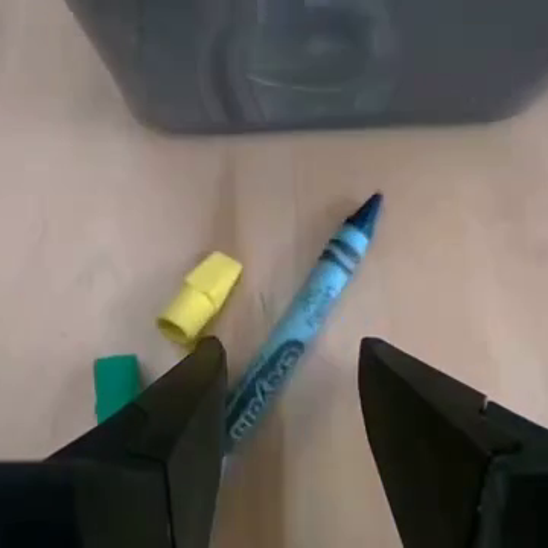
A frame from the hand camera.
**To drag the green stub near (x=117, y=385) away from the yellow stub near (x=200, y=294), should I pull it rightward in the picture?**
no

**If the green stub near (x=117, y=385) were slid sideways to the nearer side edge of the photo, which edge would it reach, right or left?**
left

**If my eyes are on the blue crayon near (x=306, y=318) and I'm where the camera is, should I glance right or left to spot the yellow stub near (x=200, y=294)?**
left

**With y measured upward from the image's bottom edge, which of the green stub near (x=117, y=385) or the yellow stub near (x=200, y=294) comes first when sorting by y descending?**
the yellow stub

